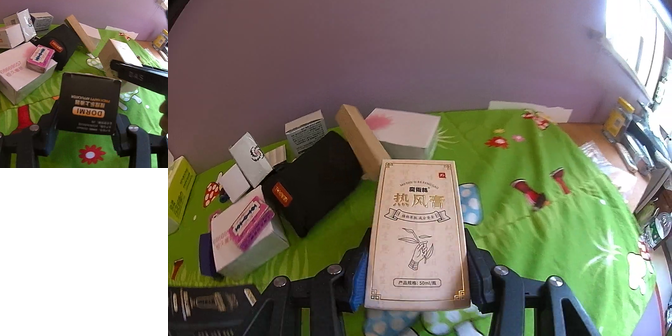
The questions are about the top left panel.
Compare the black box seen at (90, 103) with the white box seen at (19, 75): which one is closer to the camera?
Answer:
black box
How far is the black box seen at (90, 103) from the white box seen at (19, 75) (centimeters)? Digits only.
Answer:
11.4
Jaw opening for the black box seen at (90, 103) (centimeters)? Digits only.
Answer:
4.1
